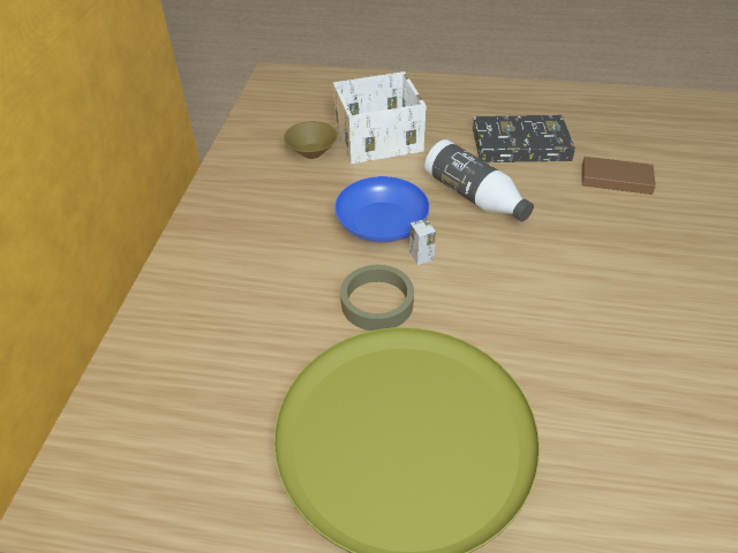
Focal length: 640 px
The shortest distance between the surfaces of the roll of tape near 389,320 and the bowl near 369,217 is 4.2 cm.
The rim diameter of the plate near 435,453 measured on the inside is 27.3 cm.
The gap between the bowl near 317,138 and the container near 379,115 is 1.0 cm.
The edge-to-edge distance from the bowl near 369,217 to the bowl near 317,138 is 9.9 cm.
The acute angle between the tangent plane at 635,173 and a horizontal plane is 0°.
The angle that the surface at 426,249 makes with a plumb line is 0°.
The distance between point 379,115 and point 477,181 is 19.1 cm.
